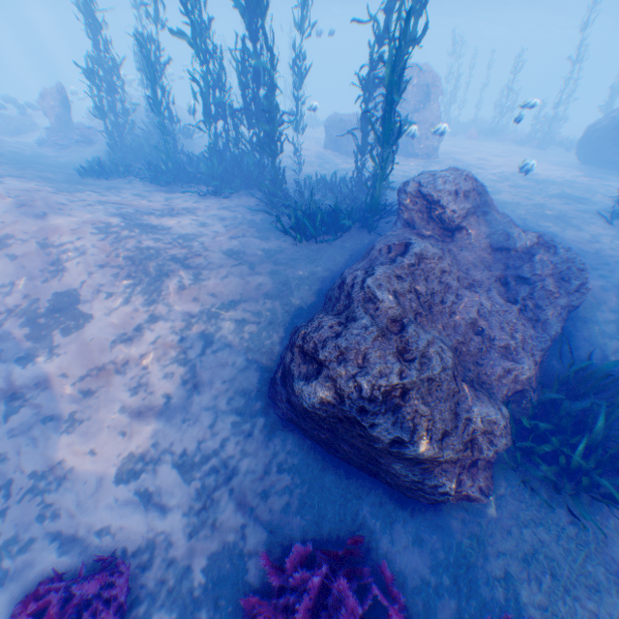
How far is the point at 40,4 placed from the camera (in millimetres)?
49844

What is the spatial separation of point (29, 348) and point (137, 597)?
4402 millimetres

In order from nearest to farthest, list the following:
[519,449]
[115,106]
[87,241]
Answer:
[519,449] → [87,241] → [115,106]

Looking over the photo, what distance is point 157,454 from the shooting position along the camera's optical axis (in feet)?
15.7

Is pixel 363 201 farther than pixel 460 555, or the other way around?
pixel 363 201

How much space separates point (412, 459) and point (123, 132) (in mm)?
17006

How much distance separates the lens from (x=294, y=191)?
11188 millimetres

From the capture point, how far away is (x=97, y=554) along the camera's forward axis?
3977mm

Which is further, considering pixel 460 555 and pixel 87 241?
pixel 87 241

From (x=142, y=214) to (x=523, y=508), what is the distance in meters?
10.3

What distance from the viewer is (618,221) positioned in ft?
33.0

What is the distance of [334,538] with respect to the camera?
4.25m

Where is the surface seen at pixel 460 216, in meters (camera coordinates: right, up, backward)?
(3.08, 1.90, -6.30)

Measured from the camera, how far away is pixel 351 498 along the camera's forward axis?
4512mm

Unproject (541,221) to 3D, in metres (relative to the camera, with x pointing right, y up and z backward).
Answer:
(7.30, 2.76, -9.75)

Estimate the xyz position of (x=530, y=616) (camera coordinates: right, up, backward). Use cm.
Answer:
(247, -344, -346)

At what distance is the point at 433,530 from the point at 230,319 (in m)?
4.67

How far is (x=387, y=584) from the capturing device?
377cm

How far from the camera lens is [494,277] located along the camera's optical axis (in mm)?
5977

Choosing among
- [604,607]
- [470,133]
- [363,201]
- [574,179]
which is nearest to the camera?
[604,607]

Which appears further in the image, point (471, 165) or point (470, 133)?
point (470, 133)

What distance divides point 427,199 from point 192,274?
5.26 metres

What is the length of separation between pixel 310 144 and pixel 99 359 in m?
20.2
